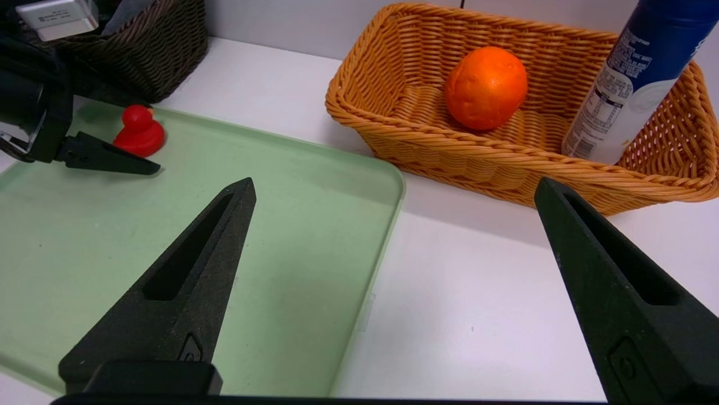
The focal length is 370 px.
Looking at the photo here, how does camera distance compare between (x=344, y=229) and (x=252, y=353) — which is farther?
(x=344, y=229)

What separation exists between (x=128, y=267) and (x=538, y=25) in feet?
1.435

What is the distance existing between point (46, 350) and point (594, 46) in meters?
0.531

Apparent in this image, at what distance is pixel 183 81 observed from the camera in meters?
0.459

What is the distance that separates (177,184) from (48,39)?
0.145 meters

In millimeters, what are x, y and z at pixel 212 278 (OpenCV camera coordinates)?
(-34, 17, 84)

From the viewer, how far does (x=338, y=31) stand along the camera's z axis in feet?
1.469

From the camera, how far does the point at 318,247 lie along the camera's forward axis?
1.021 ft

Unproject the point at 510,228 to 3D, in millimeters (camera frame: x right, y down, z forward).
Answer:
(131, 21, 321)

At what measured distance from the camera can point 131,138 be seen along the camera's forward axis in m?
0.363

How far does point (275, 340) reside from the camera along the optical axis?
0.266m

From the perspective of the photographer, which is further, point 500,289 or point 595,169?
point 500,289

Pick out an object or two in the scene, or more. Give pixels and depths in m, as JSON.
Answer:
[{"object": "duck", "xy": [139, 132], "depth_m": 0.365}]

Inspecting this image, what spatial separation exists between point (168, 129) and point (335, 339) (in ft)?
0.984

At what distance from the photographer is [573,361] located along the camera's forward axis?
0.255 metres

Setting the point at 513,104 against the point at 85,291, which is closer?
the point at 85,291

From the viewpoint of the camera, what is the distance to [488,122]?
347 mm

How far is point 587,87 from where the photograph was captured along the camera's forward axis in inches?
14.50
